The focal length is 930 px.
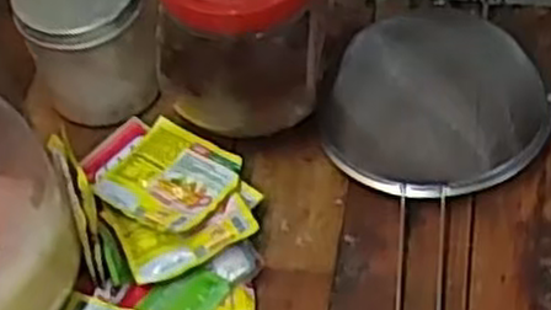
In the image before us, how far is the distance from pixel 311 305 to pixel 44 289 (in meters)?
0.165

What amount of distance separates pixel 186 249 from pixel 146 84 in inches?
5.62

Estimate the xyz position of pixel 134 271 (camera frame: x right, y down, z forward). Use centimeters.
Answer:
(-9.0, 7.5, 59.9)

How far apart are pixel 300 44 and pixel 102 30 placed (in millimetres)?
136

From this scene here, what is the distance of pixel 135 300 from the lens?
0.594 m

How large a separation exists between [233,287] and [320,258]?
0.200 ft

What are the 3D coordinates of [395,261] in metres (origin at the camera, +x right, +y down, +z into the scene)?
(0.078, 0.069, 0.607)

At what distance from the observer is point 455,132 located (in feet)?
2.091

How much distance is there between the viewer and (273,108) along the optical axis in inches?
24.58

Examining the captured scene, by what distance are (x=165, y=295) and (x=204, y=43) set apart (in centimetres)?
16.5

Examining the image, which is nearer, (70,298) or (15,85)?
(70,298)

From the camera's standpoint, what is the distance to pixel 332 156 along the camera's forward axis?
0.651m

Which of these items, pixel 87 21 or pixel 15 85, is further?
pixel 15 85

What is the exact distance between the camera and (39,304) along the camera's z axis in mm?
566

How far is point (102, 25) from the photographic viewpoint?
0.616 meters

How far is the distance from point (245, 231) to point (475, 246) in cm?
15.0

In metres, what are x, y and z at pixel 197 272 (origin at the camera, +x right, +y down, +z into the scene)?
(-0.050, 0.075, 0.598)

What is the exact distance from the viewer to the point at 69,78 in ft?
2.167

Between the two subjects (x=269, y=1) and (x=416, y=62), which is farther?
(x=416, y=62)

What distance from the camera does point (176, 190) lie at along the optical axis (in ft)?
2.043

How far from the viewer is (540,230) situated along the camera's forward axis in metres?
0.613
